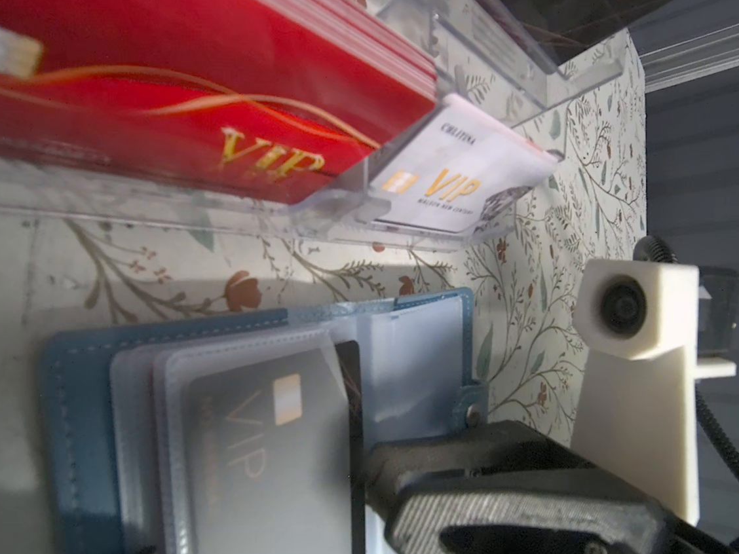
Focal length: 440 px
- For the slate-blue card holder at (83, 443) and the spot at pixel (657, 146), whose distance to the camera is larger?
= spot at pixel (657, 146)
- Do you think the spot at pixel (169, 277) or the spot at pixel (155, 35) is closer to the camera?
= spot at pixel (155, 35)
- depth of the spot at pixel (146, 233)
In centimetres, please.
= 10.8
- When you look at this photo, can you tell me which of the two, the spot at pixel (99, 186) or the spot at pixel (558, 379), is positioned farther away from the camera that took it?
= spot at pixel (558, 379)
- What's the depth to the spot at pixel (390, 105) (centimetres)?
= 10.1
